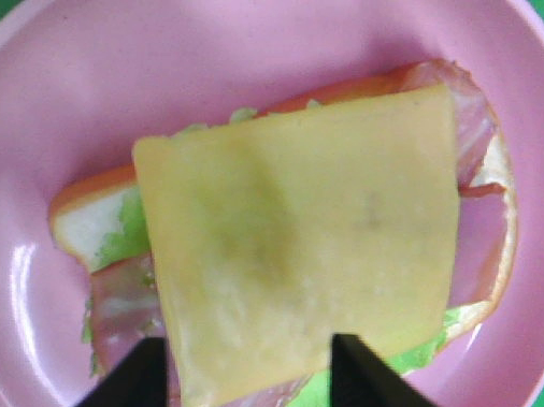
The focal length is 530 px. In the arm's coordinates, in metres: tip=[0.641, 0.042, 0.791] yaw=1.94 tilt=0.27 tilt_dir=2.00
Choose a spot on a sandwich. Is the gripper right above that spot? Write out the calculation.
Sandwich: at (347, 206)
Going straight down, the gripper lands at: (220, 319)
Gap right in the image ≈ 0.035 m
Gap up in the image ≈ 0.029 m
Image right, in the arm's axes = (cos(yaw), sin(yaw)) = (cos(1.94), sin(1.94)) = (-0.361, 0.933)
Image up, in the arm's axes = (-sin(yaw), cos(yaw)) = (-0.933, -0.361)
Move = gap right · image right + gap up · image up = 0.035 · (-0.361, 0.933) + 0.029 · (-0.933, -0.361) = (-0.040, 0.022) m
Target = tip + move = (0.641, 0.042) + (-0.040, 0.022) = (0.601, 0.064) m
Distance to move = √((-0.040)² + 0.022²) = 0.046 m
Lined up (within 0.02 m)? 0.046 ≥ 0.02, so no
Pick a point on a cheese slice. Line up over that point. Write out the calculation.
Cheese slice: at (302, 226)
Going straight down, the gripper lands at: (220, 319)
Gap right in the image ≈ 0.022 m
Gap up in the image ≈ 0.025 m
Image right, in the arm's axes = (cos(yaw), sin(yaw)) = (cos(1.94), sin(1.94)) = (-0.361, 0.933)
Image up, in the arm's axes = (-sin(yaw), cos(yaw)) = (-0.933, -0.361)
Move = gap right · image right + gap up · image up = 0.022 · (-0.361, 0.933) + 0.025 · (-0.933, -0.361) = (-0.031, 0.012) m
Target = tip + move = (0.641, 0.042) + (-0.031, 0.012) = (0.610, 0.054) m
Distance to move = √((-0.031)² + 0.012²) = 0.033 m
Lined up to begin with (within 0.02 m)? 0.033 ≥ 0.02, so no
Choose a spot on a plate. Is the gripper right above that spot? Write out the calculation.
Plate: at (46, 106)
Going straight down, the gripper lands at: (220, 319)
Gap right in the image ≈ -0.040 m
Gap up in the image ≈ 0.054 m
Image right, in the arm's axes = (cos(yaw), sin(yaw)) = (cos(1.94), sin(1.94)) = (-0.361, 0.933)
Image up, in the arm's axes = (-sin(yaw), cos(yaw)) = (-0.933, -0.361)
Move = gap right · image right + gap up · image up = -0.040 · (-0.361, 0.933) + 0.054 · (-0.933, -0.361) = (-0.036, -0.057) m
Target = tip + move = (0.641, 0.042) + (-0.036, -0.057) = (0.605, -0.015) m
Distance to move = √((-0.036)² + (-0.057)²) = 0.067 m
Lined up (within 0.02 m)? 0.067 ≥ 0.02, so no
